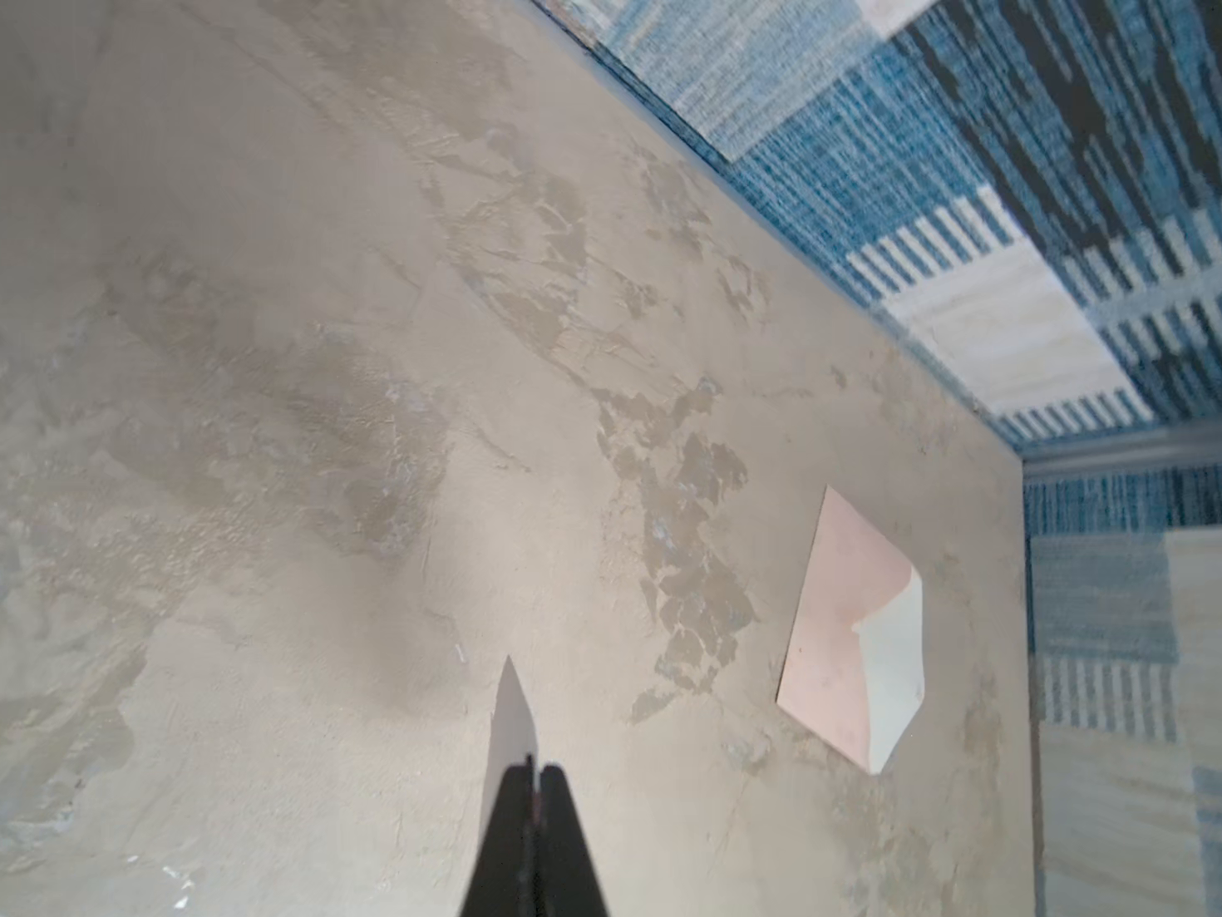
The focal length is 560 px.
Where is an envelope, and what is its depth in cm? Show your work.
Position in the image: (846, 629)
Endpoints: (836, 751), (887, 538)
Size in the image = √((887 - 836)² + (751 - 538)²) = 219 px
Physical size ≈ 16.5 cm
Depth = focal length × physical size / size in the image = 560 × 16.5 / 219 = 42.2 cm
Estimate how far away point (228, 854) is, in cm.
19.7
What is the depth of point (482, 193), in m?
0.290
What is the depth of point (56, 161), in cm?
19.6
